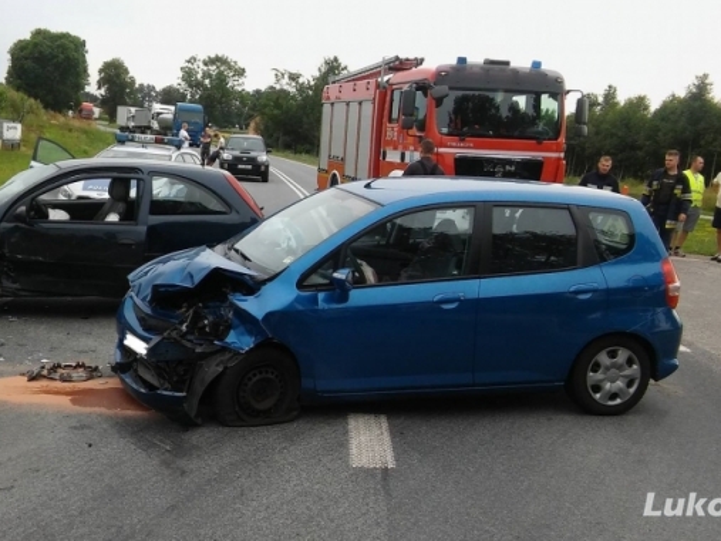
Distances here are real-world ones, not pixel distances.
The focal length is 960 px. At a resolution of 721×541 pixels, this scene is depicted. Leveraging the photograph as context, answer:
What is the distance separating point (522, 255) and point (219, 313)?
208 cm

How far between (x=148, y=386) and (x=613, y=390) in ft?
10.5

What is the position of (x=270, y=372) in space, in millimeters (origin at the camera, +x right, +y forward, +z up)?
(-552, 5872, -626)

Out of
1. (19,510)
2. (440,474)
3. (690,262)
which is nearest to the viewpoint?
(19,510)

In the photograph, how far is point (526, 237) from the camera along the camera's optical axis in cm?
654

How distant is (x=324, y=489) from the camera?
5.00 meters

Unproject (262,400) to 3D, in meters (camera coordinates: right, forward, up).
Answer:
(-0.61, 5.90, -0.81)

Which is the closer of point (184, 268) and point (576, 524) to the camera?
point (576, 524)

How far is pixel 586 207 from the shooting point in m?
6.79

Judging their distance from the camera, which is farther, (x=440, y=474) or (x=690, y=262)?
(x=690, y=262)

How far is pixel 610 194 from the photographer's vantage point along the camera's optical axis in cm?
702

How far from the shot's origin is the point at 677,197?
15.7 meters

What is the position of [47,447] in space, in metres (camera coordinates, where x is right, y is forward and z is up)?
(-1.77, 5.33, -1.00)

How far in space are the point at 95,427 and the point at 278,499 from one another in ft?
5.00

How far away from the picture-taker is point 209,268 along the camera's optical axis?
19.5ft

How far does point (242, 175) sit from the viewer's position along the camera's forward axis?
35577 millimetres

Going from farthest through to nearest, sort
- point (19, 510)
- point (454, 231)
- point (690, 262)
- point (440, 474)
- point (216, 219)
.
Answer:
point (690, 262) → point (216, 219) → point (454, 231) → point (440, 474) → point (19, 510)

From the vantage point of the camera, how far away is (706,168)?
2562 inches

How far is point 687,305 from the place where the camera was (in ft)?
39.8

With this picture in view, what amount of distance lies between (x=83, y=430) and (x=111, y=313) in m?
3.68

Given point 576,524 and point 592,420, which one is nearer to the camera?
point 576,524

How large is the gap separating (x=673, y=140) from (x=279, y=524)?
6347 cm

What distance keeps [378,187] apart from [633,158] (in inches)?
2703
